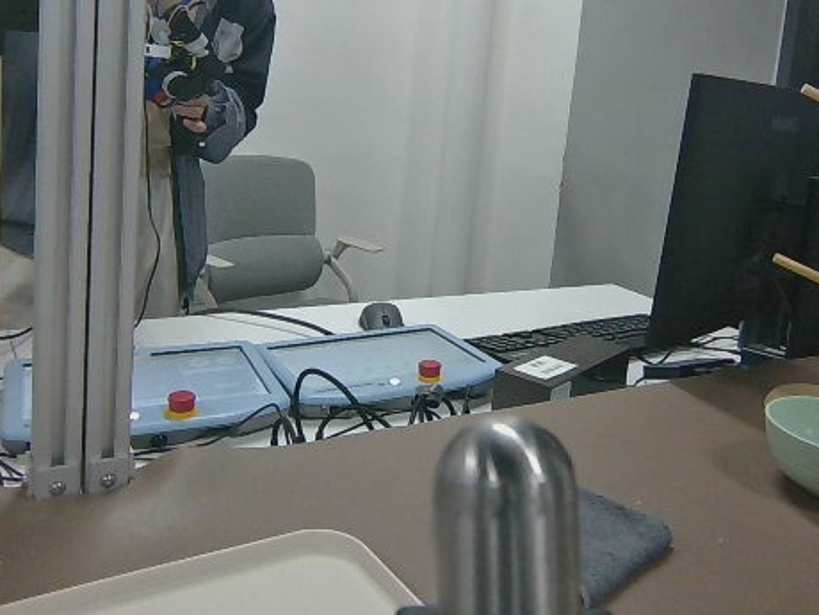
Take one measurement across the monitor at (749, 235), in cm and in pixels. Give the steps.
Actual span ≈ 31.8 cm
Edges: (735, 325), (775, 85)
Apparent span = sqrt((775 - 735)^2 + (325 - 85)^2) = 243 px
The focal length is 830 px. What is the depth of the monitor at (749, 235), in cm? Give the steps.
Depth = focal length * actual span / apparent span = 830 * 31.8 / 243 = 108.6 cm
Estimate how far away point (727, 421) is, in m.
0.835
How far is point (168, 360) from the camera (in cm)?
104.8
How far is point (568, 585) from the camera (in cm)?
13.6
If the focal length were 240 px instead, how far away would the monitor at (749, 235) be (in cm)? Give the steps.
Depth = focal length * actual span / apparent span = 240 * 31.8 / 243 = 31.4 cm
